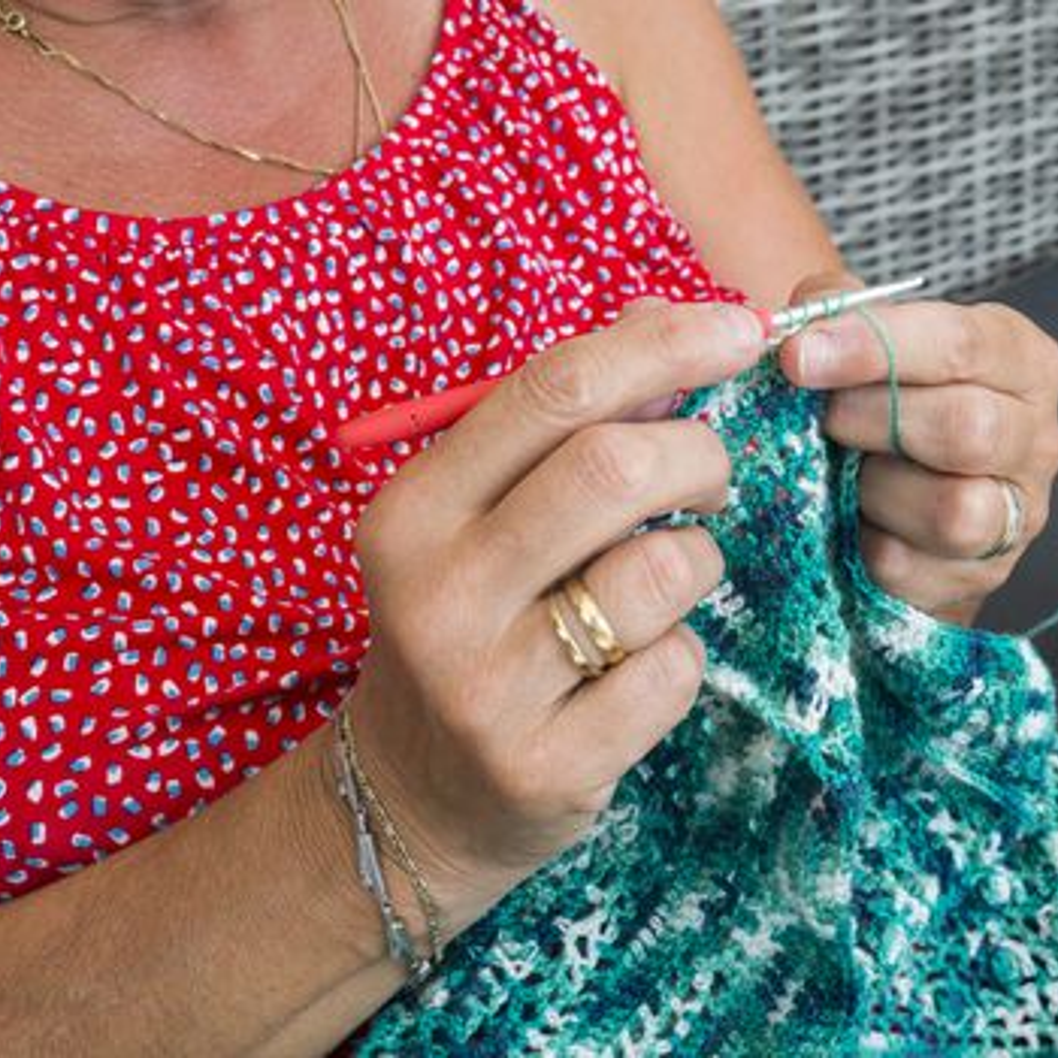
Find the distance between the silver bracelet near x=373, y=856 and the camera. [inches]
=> 25.0 inches
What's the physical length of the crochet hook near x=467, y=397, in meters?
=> 0.130 meters
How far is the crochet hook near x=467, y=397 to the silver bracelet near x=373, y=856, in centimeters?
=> 10.2 centimeters
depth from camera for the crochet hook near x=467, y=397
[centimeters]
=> 66.6 centimeters
